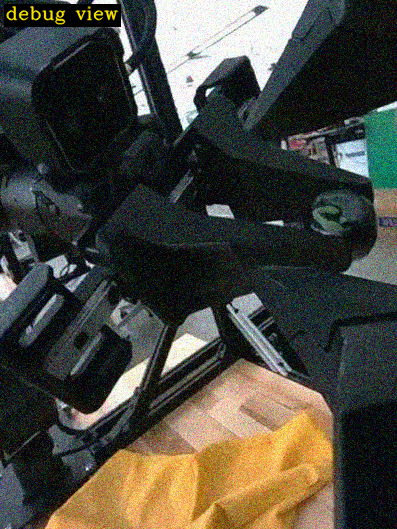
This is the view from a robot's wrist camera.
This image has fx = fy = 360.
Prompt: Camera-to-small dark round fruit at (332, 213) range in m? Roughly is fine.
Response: 0.12 meters

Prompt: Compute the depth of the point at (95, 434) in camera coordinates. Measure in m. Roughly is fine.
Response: 0.58 meters

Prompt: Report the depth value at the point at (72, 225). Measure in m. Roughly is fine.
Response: 0.16 meters

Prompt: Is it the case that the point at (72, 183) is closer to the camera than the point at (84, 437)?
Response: yes

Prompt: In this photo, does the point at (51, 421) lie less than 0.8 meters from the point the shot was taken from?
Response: yes

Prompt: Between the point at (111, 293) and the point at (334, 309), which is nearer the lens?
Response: the point at (334, 309)

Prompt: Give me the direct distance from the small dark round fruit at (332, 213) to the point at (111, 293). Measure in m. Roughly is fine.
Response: 0.09 meters

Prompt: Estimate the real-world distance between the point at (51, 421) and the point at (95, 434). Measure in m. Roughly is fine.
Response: 0.09 meters

